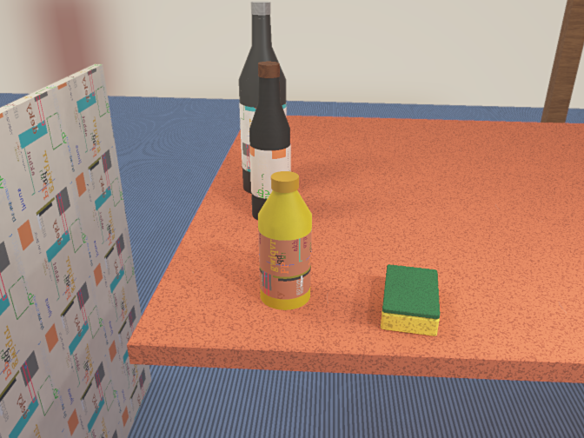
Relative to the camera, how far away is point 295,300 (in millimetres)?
607

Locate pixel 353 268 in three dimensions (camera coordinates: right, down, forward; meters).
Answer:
(0.080, 0.064, 0.691)

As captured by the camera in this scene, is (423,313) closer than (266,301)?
Yes

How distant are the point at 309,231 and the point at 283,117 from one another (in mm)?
234

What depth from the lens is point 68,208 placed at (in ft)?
3.862

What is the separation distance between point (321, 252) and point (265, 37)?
1.116ft

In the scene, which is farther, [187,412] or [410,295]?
[187,412]

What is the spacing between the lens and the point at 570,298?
62.9 cm

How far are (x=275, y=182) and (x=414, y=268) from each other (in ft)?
0.677

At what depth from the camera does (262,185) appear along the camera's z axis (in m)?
0.782

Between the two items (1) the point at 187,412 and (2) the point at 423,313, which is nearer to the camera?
(2) the point at 423,313

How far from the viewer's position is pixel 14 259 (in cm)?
98.1

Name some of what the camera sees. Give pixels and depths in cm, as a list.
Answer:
- bottle (268, 136): 74.6 cm
- sponge (411, 300): 57.7 cm

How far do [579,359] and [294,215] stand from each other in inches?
12.93

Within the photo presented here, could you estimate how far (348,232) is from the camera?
780mm

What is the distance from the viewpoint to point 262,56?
0.811 metres

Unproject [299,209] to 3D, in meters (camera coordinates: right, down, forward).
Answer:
(0.008, -0.010, 0.569)

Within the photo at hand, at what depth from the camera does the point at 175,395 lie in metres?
1.731
